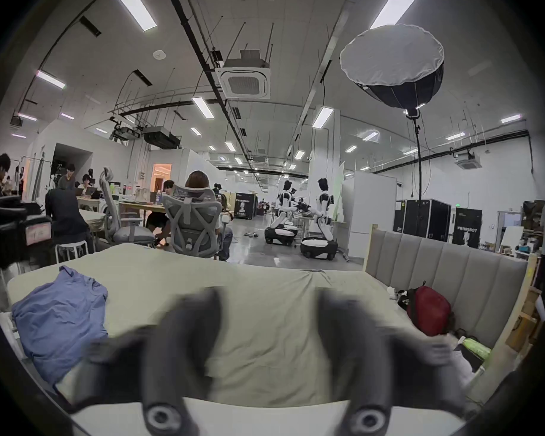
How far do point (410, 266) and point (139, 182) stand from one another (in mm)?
8579

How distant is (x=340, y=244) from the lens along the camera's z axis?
3.460m

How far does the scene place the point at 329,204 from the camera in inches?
118.92

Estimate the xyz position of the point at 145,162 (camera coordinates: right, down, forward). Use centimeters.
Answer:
(-579.4, -249.9, 597.5)

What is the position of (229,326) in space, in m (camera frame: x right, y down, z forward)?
(-0.147, 0.375, 0.498)

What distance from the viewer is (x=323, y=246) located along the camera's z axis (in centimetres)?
292.5

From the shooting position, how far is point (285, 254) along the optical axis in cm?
316.4

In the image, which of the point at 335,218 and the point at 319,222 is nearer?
the point at 319,222

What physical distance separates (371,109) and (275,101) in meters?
3.683

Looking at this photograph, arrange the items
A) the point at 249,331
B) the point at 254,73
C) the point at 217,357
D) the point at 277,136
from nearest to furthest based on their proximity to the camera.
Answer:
1. the point at 217,357
2. the point at 249,331
3. the point at 254,73
4. the point at 277,136

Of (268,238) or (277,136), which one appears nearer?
(268,238)

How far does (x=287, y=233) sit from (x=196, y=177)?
9.520 feet

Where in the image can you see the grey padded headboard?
[448,264]

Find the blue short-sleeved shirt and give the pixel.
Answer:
(63, 319)

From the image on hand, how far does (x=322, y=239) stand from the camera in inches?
125.97

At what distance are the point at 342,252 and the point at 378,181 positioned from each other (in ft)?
5.665

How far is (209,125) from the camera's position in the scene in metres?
6.650

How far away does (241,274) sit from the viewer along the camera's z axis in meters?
0.975

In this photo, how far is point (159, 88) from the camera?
13.384 ft
